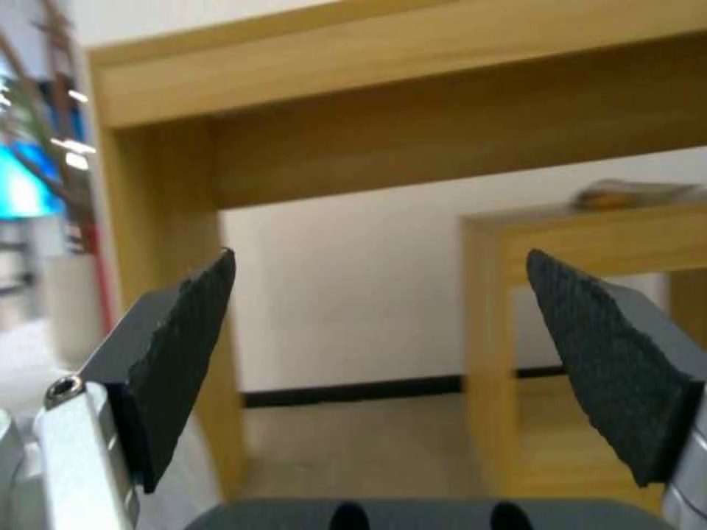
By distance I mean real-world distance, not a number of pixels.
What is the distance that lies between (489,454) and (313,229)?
0.77m

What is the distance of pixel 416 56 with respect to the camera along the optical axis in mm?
561

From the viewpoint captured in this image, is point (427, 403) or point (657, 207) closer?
point (657, 207)

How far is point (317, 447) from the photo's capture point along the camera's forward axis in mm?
1120

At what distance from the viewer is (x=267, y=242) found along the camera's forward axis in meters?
1.30

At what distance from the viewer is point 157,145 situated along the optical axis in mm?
740

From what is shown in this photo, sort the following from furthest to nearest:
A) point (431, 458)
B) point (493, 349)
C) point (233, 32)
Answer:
point (431, 458), point (493, 349), point (233, 32)

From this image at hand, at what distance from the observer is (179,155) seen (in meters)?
0.81

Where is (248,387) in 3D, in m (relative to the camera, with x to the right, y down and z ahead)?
(-0.407, 0.360, 1.375)

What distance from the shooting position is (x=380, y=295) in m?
1.29

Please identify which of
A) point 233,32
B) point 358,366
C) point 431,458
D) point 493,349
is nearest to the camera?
point 233,32

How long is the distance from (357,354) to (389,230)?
36.1 cm

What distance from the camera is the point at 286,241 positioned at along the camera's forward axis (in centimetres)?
129.2

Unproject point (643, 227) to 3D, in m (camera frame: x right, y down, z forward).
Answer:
(0.541, -0.050, 0.665)

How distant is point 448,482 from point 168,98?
2.993ft

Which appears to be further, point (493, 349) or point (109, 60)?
point (493, 349)

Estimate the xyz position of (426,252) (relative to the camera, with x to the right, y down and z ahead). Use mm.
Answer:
(254, -26, 1265)

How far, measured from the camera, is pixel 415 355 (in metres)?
1.31

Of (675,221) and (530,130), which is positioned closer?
(675,221)

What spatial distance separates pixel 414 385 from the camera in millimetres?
1316

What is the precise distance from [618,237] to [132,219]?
2.976ft

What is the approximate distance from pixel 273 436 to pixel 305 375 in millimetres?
217

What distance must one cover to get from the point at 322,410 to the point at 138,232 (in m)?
0.83
